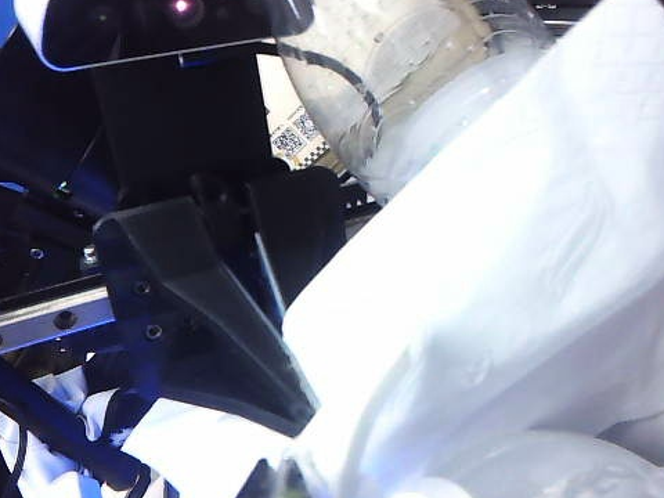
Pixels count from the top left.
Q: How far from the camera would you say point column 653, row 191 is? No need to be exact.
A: Maybe 12 centimetres.
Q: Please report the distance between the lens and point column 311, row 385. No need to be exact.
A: Estimated at 14 centimetres.
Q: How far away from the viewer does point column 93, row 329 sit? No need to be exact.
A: Depth: 20 centimetres.
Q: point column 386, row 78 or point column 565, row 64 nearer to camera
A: I'd say point column 565, row 64.
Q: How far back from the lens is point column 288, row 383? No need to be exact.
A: About 14 centimetres from the camera.
